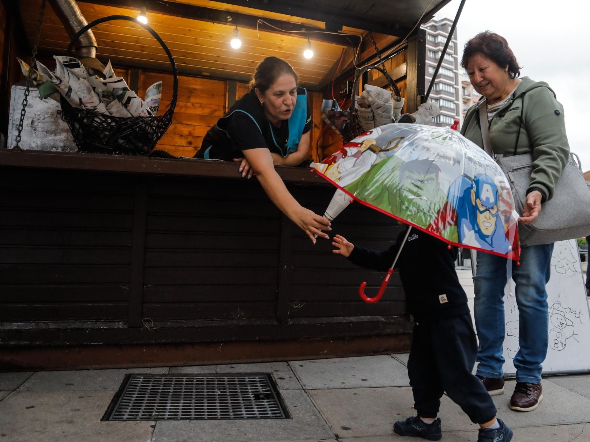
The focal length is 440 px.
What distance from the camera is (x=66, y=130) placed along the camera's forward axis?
9.64 ft

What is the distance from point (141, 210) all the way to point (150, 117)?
632 mm

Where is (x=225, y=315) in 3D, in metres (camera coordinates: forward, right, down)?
(3.13, -0.50, 0.67)

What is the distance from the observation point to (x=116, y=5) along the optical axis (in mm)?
3889

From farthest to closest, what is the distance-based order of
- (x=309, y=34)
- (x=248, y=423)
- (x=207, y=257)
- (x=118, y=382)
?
(x=309, y=34) → (x=207, y=257) → (x=118, y=382) → (x=248, y=423)

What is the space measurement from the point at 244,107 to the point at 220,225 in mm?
881

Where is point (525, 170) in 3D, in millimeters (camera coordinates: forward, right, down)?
(2393, 1261, -275)

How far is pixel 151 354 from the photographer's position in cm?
297

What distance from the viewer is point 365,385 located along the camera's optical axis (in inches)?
108

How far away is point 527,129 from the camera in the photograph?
2422 millimetres

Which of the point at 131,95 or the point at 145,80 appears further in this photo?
the point at 145,80

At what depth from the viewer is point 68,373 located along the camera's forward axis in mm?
2763

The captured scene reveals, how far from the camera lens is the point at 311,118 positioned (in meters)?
3.14

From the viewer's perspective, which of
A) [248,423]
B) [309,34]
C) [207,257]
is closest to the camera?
[248,423]

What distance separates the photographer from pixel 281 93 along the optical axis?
2747 millimetres

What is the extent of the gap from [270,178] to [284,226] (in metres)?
0.86

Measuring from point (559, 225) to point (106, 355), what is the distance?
111 inches

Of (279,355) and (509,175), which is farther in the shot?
(279,355)

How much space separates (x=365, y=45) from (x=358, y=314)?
2814 millimetres

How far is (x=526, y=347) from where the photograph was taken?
8.07ft

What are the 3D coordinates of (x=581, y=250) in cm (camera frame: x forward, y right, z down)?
(2157, 1414, 147)

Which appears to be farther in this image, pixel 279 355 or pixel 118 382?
pixel 279 355

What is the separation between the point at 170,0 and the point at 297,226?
2.56 meters
